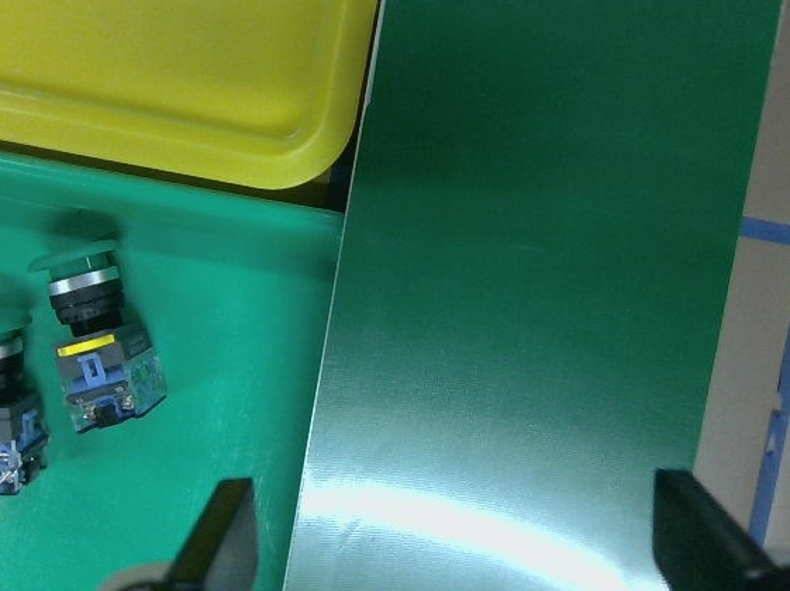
How far must the arm move sideways so the gripper is aligned with the green tray located at (x=227, y=275)?
[1] right 9cm
[2] left 9cm
=> [2]
Compute the distance along the gripper's forward axis from the finger tips to the green tray located at (x=227, y=275).
[1] 5cm
[2] 15cm
[3] 27cm
[4] 9cm
=> [2]
Compute the up-down displacement of the yellow tray located at (x=193, y=45) from the gripper's pointing axis in the end effector's frame.
[1] up 14cm
[2] down 14cm
=> [1]
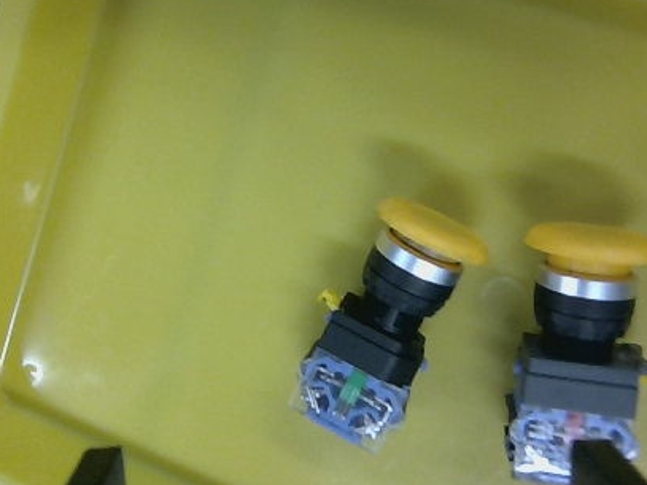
Compute the distance along the gripper's forward axis from the finger tips to the yellow tray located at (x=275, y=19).
[1] 2cm
[2] 3cm
[3] 6cm
[4] 12cm
=> [4]
Compute the up-down displacement of the yellow tray from the gripper's pointing axis in the end effector's frame.
[1] down 11cm
[2] up 11cm
=> [2]
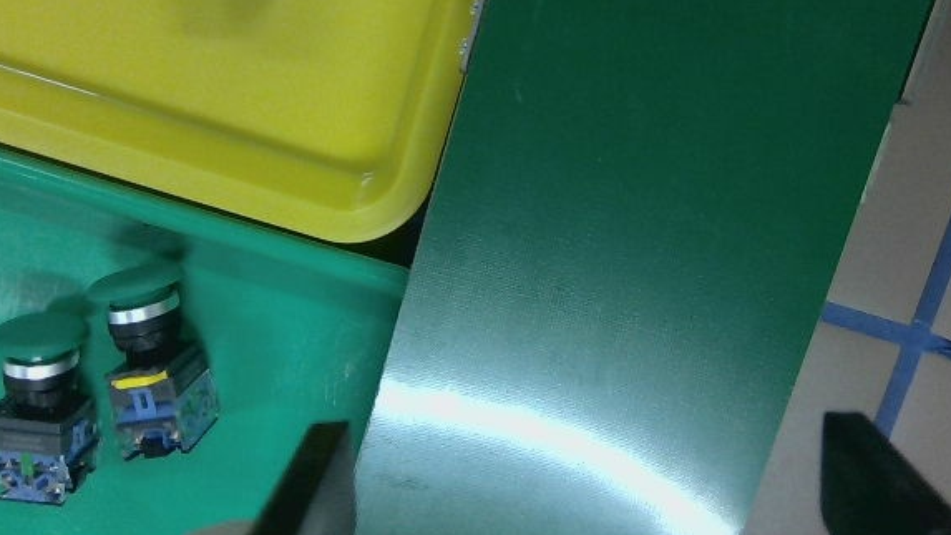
Compute the distance along the gripper's forward axis from the finger tips to the green tray located at (x=291, y=313).
[1] 115cm
[2] 63cm
[3] 35cm
[4] 19cm
=> [4]
Compute the up-down displacement of the yellow tray located at (x=291, y=105) from the gripper's pointing axis in the end effector's frame.
[1] up 6cm
[2] down 6cm
=> [1]
